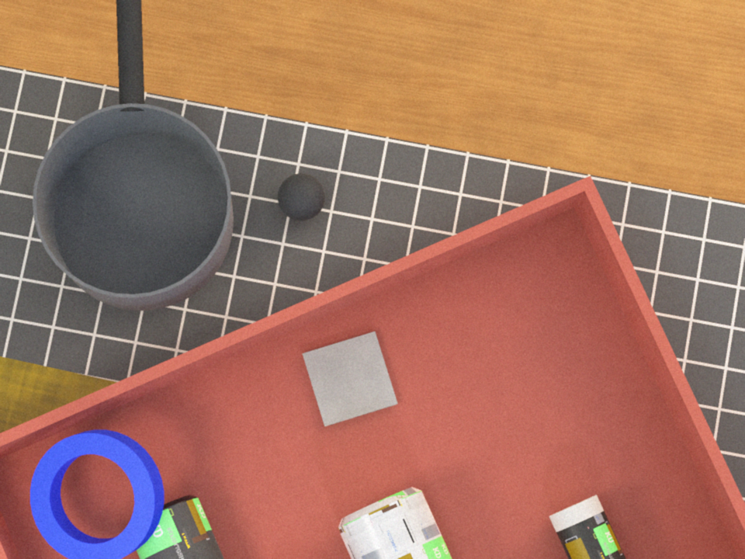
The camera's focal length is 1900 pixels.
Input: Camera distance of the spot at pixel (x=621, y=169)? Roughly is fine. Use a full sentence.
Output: Looking through the camera, the spot at pixel (x=621, y=169) is about 8 ft away.
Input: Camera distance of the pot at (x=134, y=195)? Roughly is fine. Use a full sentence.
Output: Looking through the camera, the pot at (x=134, y=195) is about 6 ft away.
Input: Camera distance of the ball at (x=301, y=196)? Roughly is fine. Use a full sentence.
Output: Looking through the camera, the ball at (x=301, y=196) is about 6 ft away.
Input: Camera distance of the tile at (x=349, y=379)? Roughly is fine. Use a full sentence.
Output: Looking through the camera, the tile at (x=349, y=379) is about 6 ft away.
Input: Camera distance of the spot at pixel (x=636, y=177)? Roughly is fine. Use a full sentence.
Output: Looking through the camera, the spot at pixel (x=636, y=177) is about 8 ft away.
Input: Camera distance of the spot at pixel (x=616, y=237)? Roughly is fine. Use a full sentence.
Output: Looking through the camera, the spot at pixel (x=616, y=237) is about 5 ft away.
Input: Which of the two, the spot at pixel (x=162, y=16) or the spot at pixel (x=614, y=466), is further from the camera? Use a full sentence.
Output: Of the two, the spot at pixel (x=162, y=16) and the spot at pixel (x=614, y=466), the farther is the spot at pixel (x=162, y=16).
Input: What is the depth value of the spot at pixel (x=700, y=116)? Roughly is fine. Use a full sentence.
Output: In this image, the depth of the spot at pixel (x=700, y=116) is roughly 8 ft.
